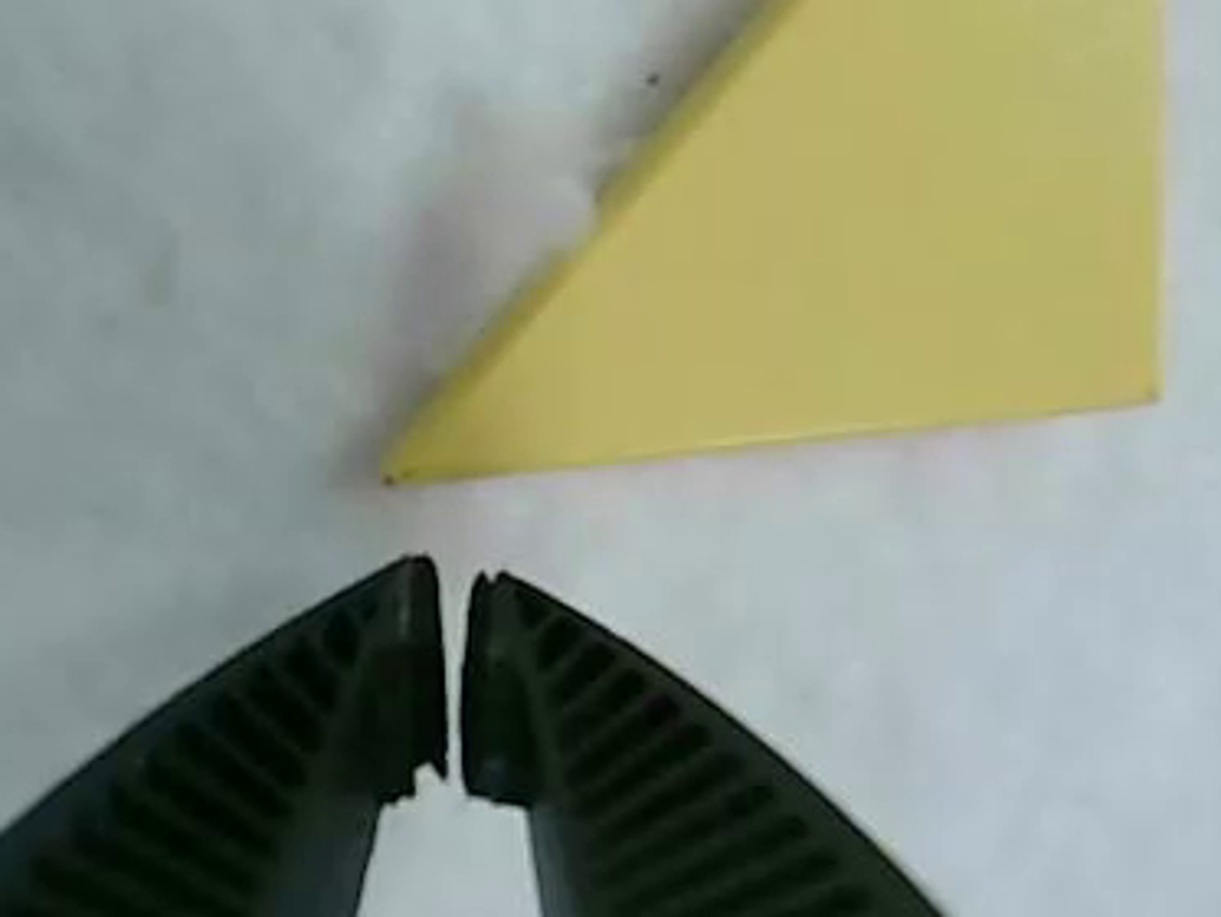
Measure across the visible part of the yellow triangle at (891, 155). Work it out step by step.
Real size ≈ 5.2 cm
Endpoints: (746, 34), (1160, 381)
Size in pixels = sqrt((1160 - 746)^2 + (381 - 34)^2) = 540 px
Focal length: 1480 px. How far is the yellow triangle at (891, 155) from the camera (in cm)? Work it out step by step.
Depth = focal length * real size / size in pixels = 1480 * 5.2 / 540 = 14.3 cm
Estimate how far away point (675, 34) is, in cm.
13.6
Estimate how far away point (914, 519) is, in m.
0.15
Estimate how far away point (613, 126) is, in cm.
13.6
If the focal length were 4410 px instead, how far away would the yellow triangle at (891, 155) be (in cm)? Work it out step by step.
Depth = focal length * real size / size in pixels = 4410 * 5.2 / 540 = 42.5 cm
